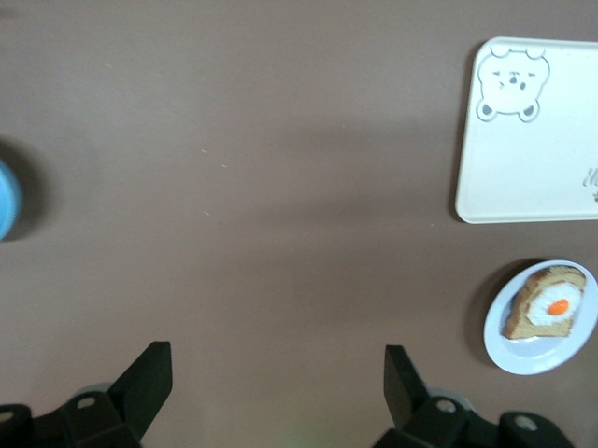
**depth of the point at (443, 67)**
That's 506 millimetres.

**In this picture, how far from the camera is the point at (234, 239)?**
523 millimetres or so.

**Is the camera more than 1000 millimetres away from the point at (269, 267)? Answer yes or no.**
No

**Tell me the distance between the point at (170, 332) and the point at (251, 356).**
Somewhere around 132 millimetres.

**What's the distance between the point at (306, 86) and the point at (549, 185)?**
They're about 426 millimetres apart.

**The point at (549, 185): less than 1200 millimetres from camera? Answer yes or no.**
Yes

